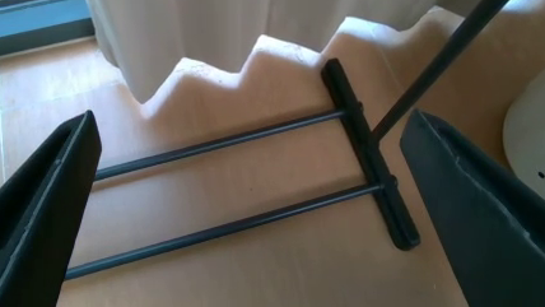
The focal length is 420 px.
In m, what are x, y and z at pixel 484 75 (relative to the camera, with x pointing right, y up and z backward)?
(0.470, 0.175, -0.991)

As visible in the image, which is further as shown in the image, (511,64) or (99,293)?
(511,64)

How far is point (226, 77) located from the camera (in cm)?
90.2

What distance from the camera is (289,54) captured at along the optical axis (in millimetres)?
940

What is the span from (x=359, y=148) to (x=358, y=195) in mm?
97

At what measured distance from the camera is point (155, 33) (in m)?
0.71

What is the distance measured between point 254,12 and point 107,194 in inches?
17.30

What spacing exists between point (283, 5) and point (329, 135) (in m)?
0.27

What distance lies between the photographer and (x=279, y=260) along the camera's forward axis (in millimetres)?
764

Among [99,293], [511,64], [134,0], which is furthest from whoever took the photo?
[511,64]

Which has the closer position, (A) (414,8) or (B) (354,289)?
(B) (354,289)

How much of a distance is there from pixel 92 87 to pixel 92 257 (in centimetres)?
35.5

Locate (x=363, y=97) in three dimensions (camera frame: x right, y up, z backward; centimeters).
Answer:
(19.2, 12.1, -92.4)

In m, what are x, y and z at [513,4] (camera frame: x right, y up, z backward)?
(0.585, 0.366, -1.085)

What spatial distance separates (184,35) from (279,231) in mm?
411

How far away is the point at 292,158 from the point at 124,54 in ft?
1.23

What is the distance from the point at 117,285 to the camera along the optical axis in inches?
27.76

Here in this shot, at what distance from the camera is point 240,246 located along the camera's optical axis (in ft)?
2.50

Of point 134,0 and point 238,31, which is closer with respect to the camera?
point 134,0

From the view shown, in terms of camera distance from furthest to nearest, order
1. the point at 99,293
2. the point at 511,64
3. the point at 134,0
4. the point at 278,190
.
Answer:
the point at 511,64, the point at 278,190, the point at 99,293, the point at 134,0

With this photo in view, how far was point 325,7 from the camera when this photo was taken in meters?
0.80

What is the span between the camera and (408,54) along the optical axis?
0.99m

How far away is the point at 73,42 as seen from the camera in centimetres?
87.4
